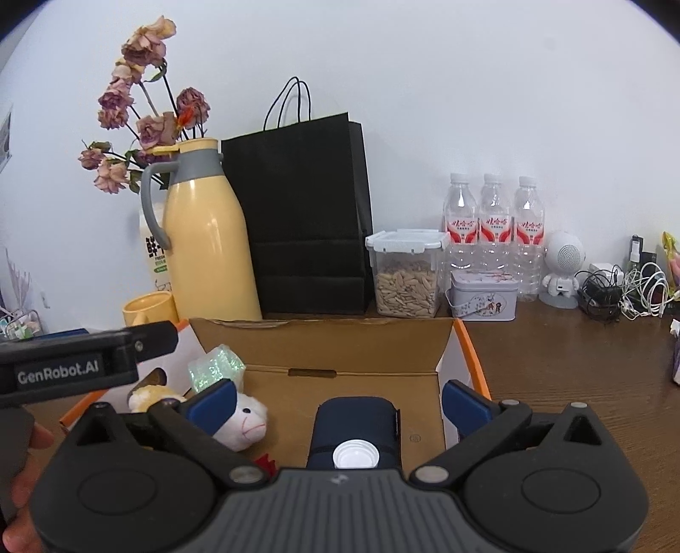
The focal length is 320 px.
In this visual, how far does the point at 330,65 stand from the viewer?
478 millimetres

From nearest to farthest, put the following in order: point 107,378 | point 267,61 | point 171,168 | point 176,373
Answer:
point 107,378, point 176,373, point 171,168, point 267,61

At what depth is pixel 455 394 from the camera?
0.117m

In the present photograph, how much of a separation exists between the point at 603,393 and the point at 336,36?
0.717m

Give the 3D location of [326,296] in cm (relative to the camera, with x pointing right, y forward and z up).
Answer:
(-2.4, 53.1, 1.7)

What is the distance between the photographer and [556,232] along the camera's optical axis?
0.467 meters

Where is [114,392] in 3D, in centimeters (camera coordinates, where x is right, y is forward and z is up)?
(-21.9, 24.2, -8.3)

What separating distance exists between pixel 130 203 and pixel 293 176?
57.1cm

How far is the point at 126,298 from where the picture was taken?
2.782 ft

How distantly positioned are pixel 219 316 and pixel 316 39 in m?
0.557

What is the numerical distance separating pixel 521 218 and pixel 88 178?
1197mm

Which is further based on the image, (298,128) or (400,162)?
(400,162)

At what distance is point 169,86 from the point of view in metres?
0.555

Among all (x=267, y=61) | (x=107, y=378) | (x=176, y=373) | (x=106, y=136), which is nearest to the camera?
(x=107, y=378)

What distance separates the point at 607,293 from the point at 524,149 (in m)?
0.302

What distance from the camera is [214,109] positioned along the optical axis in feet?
1.843

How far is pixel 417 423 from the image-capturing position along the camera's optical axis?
0.899 feet

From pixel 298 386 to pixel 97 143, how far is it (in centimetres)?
66.9

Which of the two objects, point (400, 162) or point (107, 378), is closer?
point (107, 378)

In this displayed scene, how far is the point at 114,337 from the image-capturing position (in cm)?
11.0

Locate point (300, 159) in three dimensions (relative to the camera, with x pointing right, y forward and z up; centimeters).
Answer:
(-6.5, 46.5, 23.4)

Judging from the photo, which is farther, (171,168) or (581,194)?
(581,194)

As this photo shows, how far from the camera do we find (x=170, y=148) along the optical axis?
36.3 cm
